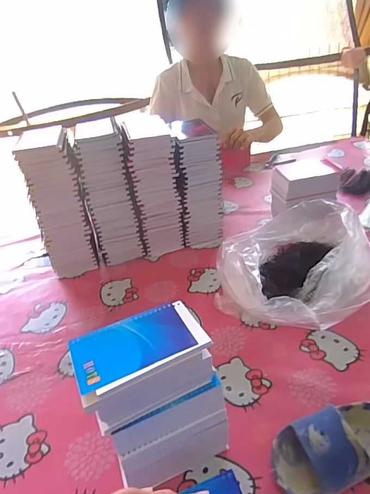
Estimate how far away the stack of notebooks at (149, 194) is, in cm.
81.9
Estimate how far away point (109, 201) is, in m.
0.759
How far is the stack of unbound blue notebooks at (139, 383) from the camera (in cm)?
44.5
